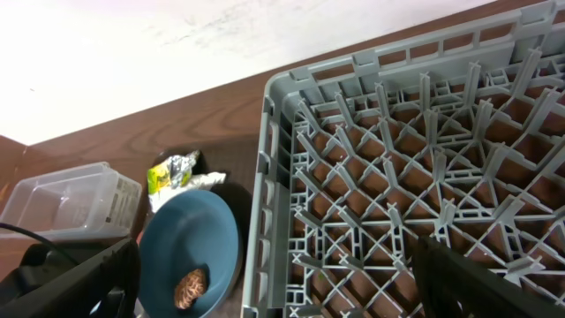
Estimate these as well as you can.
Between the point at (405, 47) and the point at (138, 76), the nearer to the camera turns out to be the point at (405, 47).
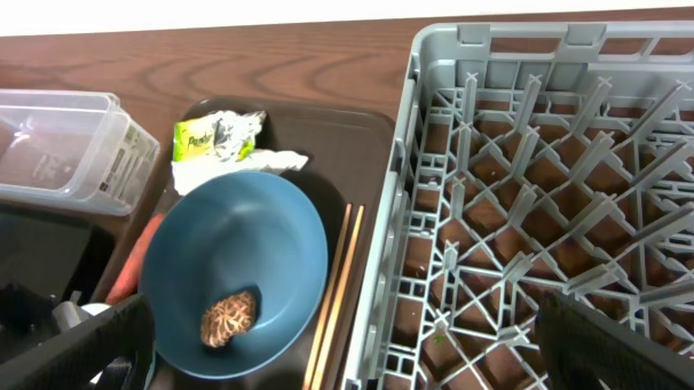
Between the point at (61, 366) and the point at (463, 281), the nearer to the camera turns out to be the point at (61, 366).
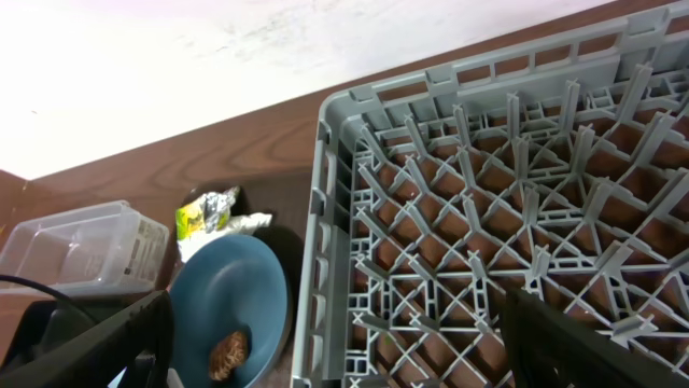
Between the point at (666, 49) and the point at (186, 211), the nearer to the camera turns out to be the point at (666, 49).
